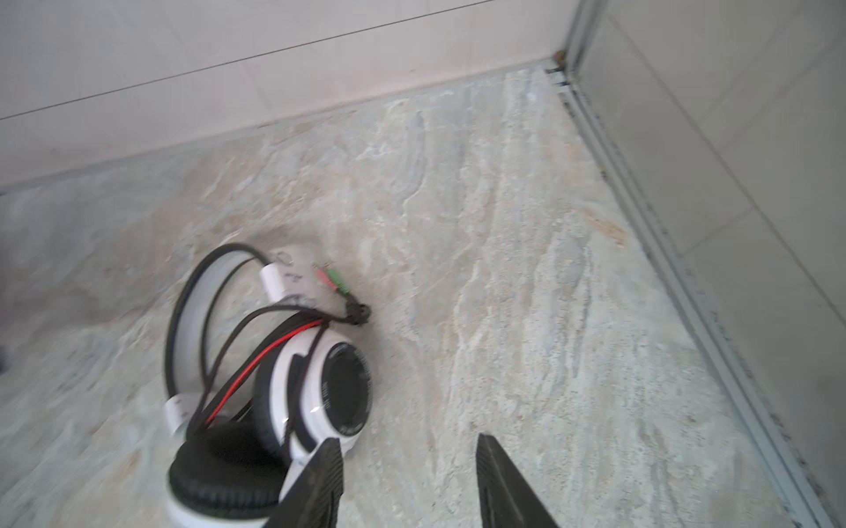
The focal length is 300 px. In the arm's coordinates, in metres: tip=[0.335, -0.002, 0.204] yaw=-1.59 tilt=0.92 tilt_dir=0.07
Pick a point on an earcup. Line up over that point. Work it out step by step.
Earcup: at (227, 477)
Going straight down, the gripper lands at: (430, 443)
Gap right in the image ≈ -0.128 m
Gap up in the image ≈ -0.015 m
Image right, in the arm's axes = (cos(yaw), sin(yaw)) = (cos(-1.59), sin(-1.59)) = (-0.019, -1.000)
Image up, in the arm's axes = (-sin(yaw), cos(yaw)) = (1.000, -0.019)
Move = gap right * image right + gap up * image up = -0.128 * (-0.019, -1.000) + (-0.015) * (1.000, -0.019) = (-0.013, 0.128) m
New position = tip + move = (0.335, -0.002) + (-0.013, 0.128) = (0.322, 0.126) m
Distance to move = sqrt((-0.013)^2 + 0.128^2) = 0.129 m
Lined up already (within 0.02 m)? 0.129 >= 0.02, so no
